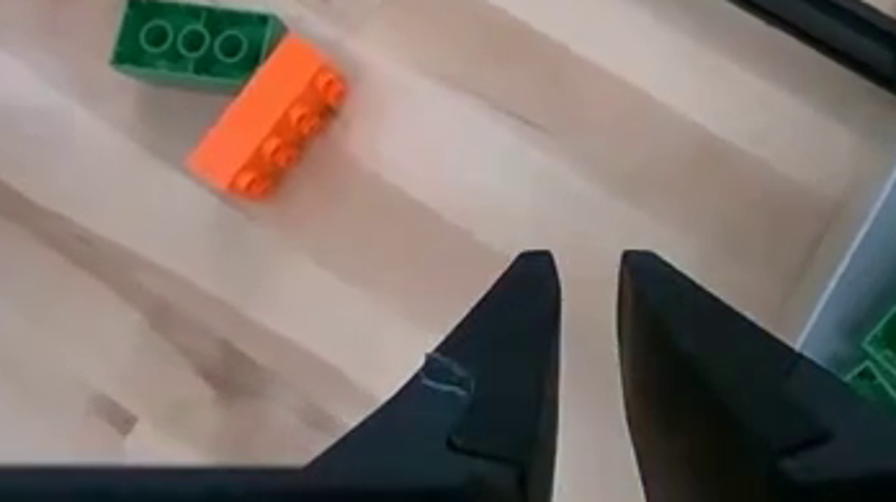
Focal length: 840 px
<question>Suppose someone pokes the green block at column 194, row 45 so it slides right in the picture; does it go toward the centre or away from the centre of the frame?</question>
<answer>Toward the centre</answer>
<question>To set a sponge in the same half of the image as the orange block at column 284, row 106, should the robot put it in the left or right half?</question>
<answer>Left</answer>
